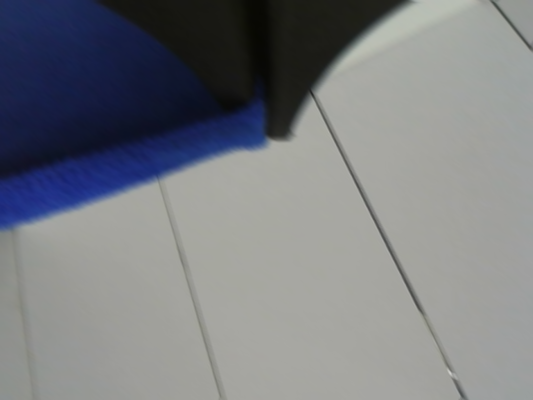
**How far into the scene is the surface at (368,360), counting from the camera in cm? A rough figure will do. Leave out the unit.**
71

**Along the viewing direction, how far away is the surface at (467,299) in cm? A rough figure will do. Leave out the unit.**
68

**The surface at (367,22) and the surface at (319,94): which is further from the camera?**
surface at (319,94)

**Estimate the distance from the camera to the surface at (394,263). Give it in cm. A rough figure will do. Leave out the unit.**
74

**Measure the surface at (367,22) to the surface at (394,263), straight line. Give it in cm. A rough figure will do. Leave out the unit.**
71

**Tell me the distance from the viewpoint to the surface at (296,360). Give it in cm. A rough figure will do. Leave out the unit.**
75

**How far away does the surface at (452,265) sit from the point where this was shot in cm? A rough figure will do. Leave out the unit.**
70

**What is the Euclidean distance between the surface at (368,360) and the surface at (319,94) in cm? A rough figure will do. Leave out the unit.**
53

